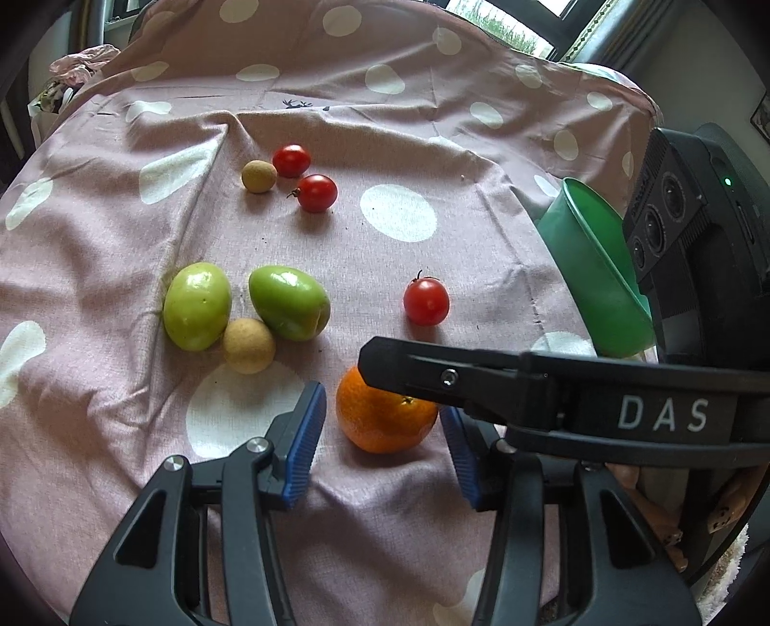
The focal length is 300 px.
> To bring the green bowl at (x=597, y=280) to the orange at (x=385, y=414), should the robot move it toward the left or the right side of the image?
left
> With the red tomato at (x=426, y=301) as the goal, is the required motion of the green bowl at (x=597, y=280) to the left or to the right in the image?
left
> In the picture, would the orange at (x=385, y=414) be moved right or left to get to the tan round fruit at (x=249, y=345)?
left
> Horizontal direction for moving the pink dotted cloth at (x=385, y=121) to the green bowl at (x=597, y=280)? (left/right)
right
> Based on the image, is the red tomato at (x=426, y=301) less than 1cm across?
no
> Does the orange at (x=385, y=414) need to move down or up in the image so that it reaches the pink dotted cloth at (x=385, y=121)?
up
